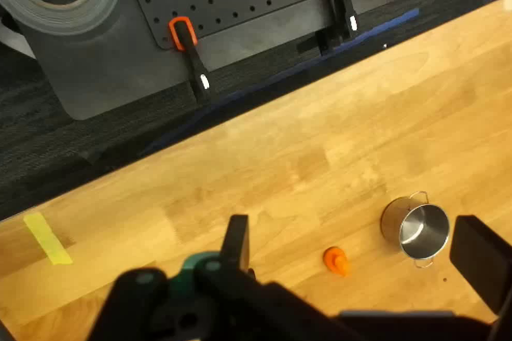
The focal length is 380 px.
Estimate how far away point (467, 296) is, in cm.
76.5
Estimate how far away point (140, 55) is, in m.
0.554
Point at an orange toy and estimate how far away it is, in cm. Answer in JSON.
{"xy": [336, 262], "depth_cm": 64.5}
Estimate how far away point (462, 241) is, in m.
0.152
